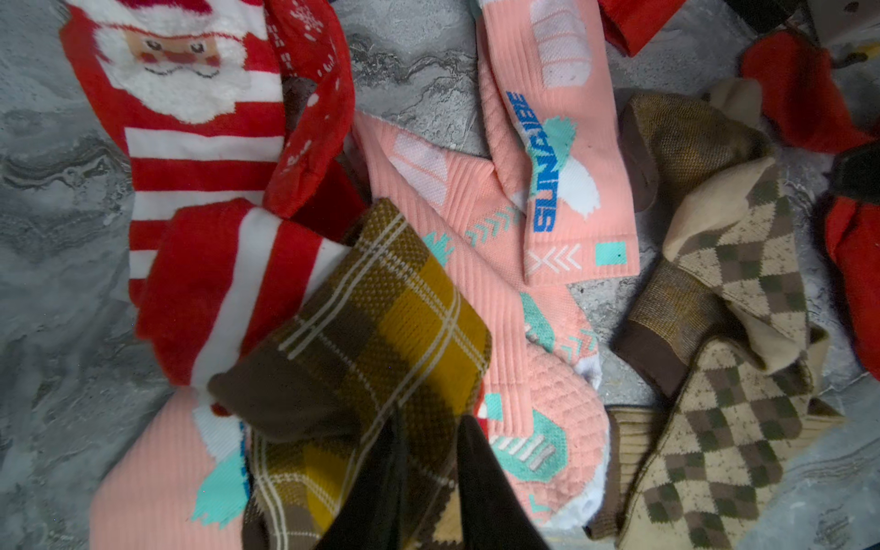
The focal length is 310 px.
How far away from the fingertips is the mustard plaid sock @ [381, 305], in millimeters? Digits only. Answer: 42
Find how much the Santa sock @ [181, 94] is above or below the end effector axis, per the wrist camera. I need it in millimeters. Answer: up by 88
Could you tell me how far to the left or right the Santa sock @ [181, 94] is from the fingers, in millimeters? Answer: left by 126
Ignoring left-right and up-down, how far ahead of the fingers along the tool axis is the Santa sock @ [181, 94], in millimeters? Digits only. Answer: 109
